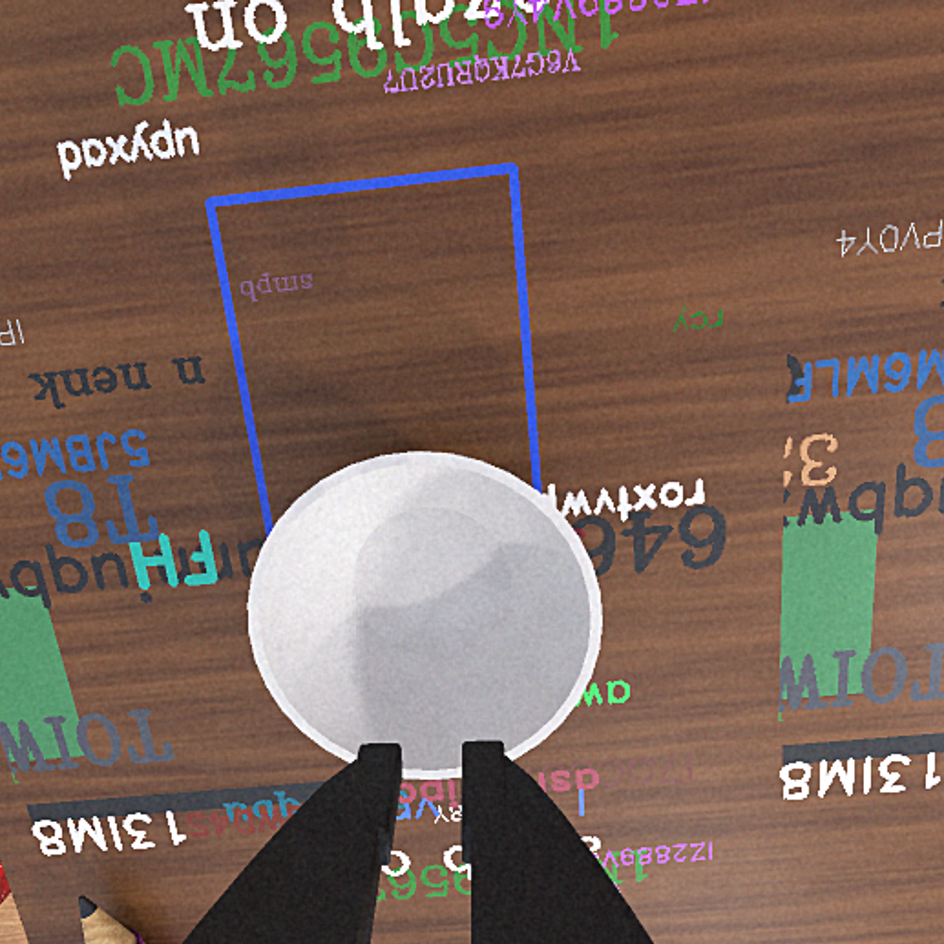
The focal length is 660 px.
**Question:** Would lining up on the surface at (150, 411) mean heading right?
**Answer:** no

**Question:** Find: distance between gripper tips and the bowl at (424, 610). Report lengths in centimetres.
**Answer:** The gap is 7.1 cm.

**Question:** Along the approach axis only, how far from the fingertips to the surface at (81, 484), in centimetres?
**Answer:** 7.7 cm or so.

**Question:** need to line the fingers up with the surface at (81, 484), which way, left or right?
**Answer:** Going by the photo, left.

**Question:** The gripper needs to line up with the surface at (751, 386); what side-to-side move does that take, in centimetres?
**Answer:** Just about 9.0 cm to the right.

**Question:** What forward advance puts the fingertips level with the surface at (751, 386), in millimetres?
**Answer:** About 76 mm, forward only.

